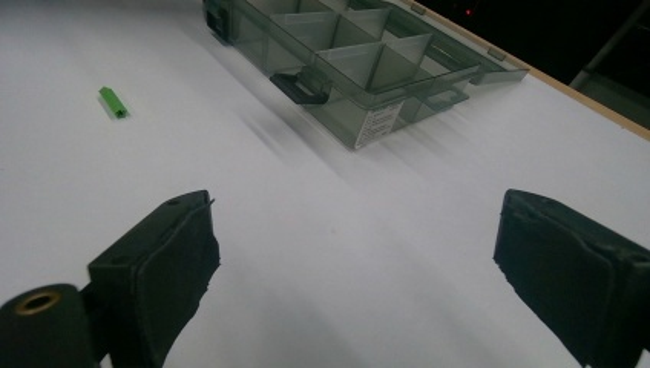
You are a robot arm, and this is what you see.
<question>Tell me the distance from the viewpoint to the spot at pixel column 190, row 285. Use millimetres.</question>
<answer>Its depth is about 76 mm.</answer>
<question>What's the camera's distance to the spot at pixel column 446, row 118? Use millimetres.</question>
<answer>Roughly 265 mm.</answer>
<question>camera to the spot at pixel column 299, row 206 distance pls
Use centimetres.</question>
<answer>Somewhere near 17.0 cm.</answer>
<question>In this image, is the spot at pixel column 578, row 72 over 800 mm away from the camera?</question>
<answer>yes</answer>
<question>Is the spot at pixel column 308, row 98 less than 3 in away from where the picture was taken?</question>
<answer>no</answer>
